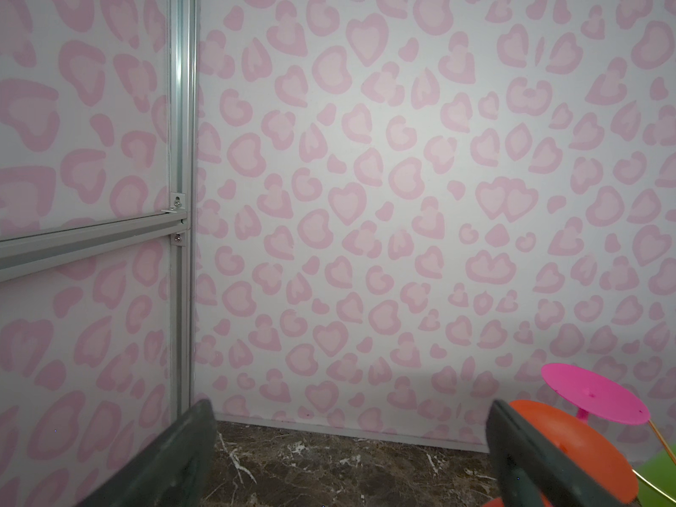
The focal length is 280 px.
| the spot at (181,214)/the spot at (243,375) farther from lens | the spot at (243,375) |
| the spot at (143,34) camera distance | 0.415 metres |
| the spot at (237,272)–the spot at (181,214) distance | 0.140 metres |
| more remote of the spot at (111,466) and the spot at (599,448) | the spot at (111,466) |
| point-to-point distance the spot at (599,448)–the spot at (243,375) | 0.590 metres |
